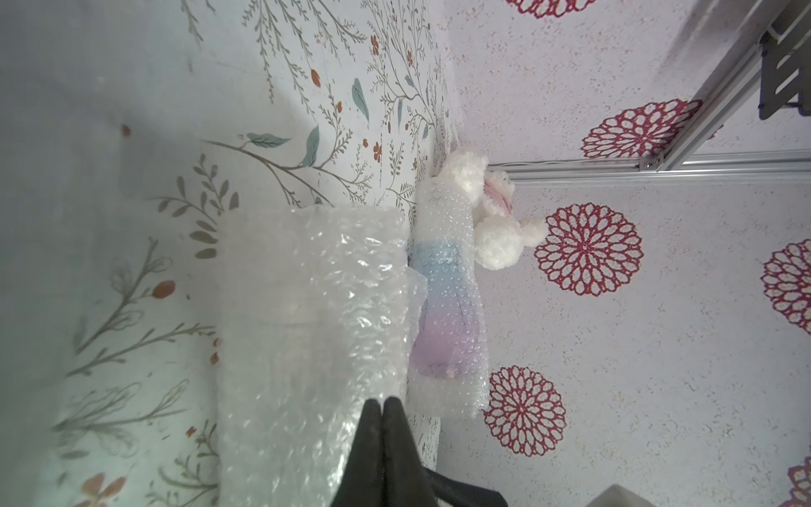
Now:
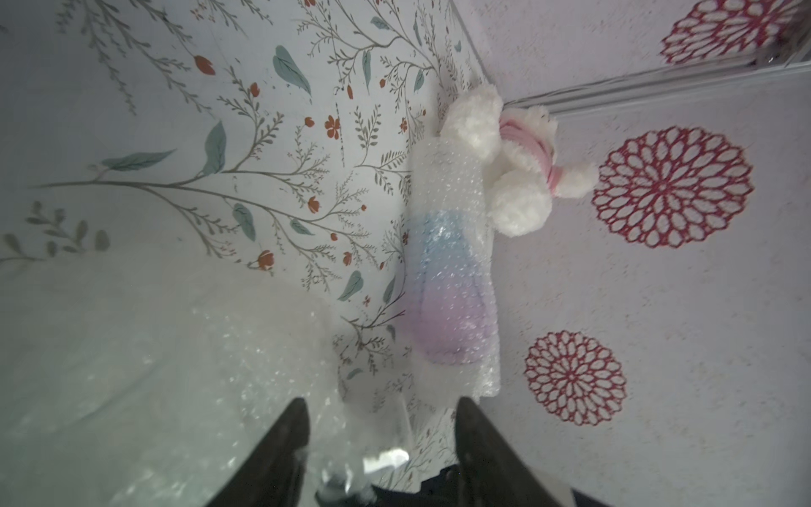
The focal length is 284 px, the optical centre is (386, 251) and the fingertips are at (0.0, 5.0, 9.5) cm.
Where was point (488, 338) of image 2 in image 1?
[483, 353]
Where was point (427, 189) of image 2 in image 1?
[434, 219]
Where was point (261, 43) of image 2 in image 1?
[347, 73]
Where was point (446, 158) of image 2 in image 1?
[450, 195]
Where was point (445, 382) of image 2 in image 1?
[448, 392]
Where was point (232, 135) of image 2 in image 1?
[322, 138]
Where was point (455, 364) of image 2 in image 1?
[457, 376]
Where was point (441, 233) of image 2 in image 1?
[445, 258]
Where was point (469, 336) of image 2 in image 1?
[469, 349]
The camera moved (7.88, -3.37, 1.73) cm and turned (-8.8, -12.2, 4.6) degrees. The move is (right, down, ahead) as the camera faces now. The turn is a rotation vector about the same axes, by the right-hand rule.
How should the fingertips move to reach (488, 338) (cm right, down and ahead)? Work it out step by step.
In image 1: (483, 353)
Lens distortion: small
Without the rotation = (483, 353) rotated by (8.8, 12.2, -4.6) degrees = (558, 303)
Parallax in x = 558 − 488 = 70 px
Pixels from centre = 558 − 386 = 172 px
Depth = (focal length × move right − pixels from centre × move ahead) / parallax = (284 × 7.88 − 172 × 1.73) / 70 = (2237.92 − 297.56) / 70 = 1940.36 / 70 = 27.7 cm
Right of the camera ≈ 10.0 cm
Down from the camera ≈ 8.0 cm
From the fingertips = (right, down, depth) − fingertips = (10.0, 8.0, 27.7) − (0.0, 5.0, 9.5) = (10.0, 3.0, 18.2) cm
Is that point where the fingertips would close? no
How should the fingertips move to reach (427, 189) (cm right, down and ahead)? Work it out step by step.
In image 1: (434, 219)
Lens distortion: small
Without the rotation = (434, 219) rotated by (8.8, 12.2, -4.6) degrees = (497, 163)
Parallax in x = 497 − 427 = 70 px
Pixels from centre = 497 − 386 = 111 px
Depth = (focal length × move right − pixels from centre × move ahead) / parallax = (284 × 7.88 − 111 × 1.73) / 70 = (2237.92 − 192.03) / 70 = 2045.89 / 70 = 29.2 cm
Right of the camera ≈ 4.3 cm
Down from the camera ≈ -6.0 cm
From the fingertips = (right, down, depth) − fingertips = (4.3, -6.0, 29.2) − (0.0, 5.0, 9.5) = (4.3, -11.0, 19.7) cm
Is that point where the fingertips would close? no
